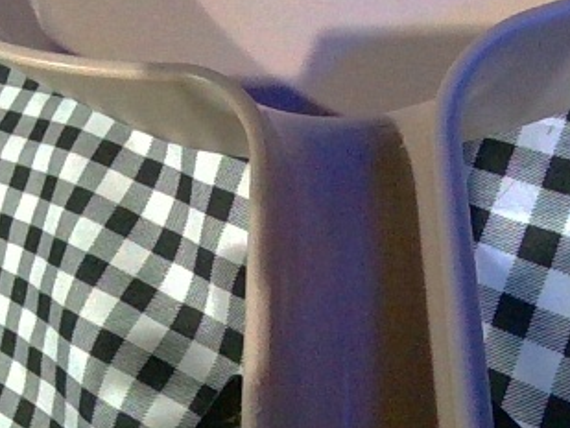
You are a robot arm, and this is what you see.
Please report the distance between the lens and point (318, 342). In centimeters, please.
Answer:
9.3
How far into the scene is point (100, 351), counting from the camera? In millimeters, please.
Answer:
245
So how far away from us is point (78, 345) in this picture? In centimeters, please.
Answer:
24.9
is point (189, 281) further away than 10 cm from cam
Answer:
Yes
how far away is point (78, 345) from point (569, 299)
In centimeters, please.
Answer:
15.8
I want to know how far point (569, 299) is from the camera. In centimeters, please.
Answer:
19.9
